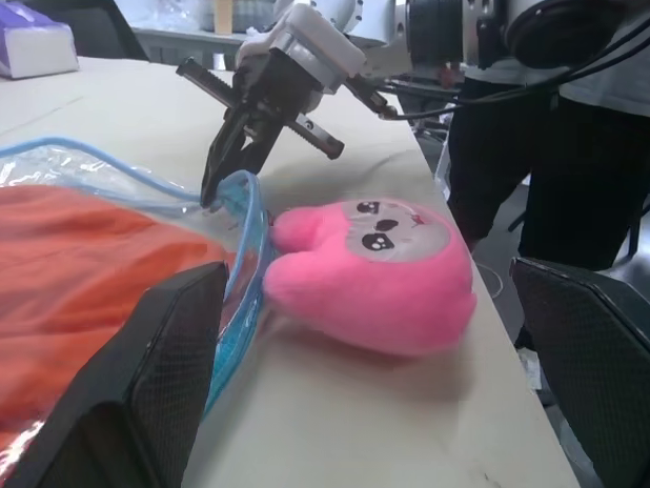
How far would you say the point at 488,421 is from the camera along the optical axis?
169 mm

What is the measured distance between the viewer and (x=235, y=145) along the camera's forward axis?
26.2 centimetres

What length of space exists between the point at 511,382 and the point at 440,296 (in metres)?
0.061

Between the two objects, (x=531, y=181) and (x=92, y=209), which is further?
(x=531, y=181)

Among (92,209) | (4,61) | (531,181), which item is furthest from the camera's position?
(531,181)

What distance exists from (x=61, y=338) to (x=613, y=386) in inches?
6.85

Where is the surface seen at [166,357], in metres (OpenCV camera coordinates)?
(-0.025, 0.018, 0.065)

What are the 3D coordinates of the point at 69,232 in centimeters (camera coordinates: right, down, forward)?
(-13.5, -0.6, 21.8)

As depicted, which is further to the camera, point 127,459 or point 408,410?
point 408,410

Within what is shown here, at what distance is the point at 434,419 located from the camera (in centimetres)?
16.7

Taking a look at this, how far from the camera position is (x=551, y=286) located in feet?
0.274

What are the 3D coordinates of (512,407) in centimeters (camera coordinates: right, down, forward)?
(8.0, 7.0, 17.6)

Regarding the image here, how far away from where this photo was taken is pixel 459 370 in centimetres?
18.9

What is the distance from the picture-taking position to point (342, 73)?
0.249m

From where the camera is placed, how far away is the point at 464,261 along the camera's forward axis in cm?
18.0

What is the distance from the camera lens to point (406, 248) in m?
0.176

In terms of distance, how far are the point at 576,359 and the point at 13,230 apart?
0.249 metres

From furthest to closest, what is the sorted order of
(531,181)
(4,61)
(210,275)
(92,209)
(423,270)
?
(531,181)
(4,61)
(92,209)
(423,270)
(210,275)

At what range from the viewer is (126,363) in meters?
0.059

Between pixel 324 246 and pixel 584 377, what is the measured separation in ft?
0.404

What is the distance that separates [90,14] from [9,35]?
415mm

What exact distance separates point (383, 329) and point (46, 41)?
2.210ft

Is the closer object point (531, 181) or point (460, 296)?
point (460, 296)
